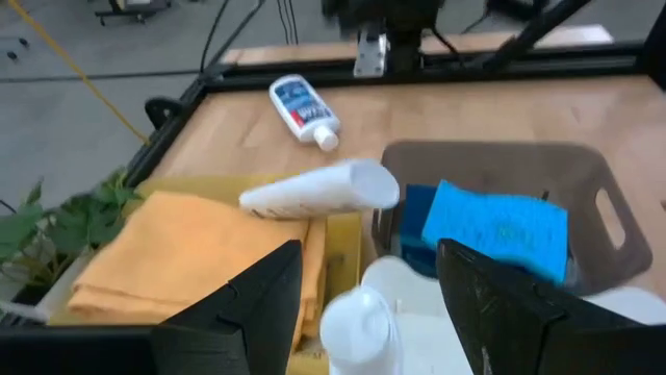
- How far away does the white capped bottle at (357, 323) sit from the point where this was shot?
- 11.9 cm
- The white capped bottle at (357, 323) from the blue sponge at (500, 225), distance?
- 18.9 cm
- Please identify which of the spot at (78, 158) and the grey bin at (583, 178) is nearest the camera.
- The grey bin at (583, 178)
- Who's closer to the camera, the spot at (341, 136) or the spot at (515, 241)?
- The spot at (515, 241)
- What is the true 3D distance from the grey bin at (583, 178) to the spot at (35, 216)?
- 47.5 cm
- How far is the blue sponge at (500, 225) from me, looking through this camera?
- 26.3 cm
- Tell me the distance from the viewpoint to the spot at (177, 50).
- 288.9 cm
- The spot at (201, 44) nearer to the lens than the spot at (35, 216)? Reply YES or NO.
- NO
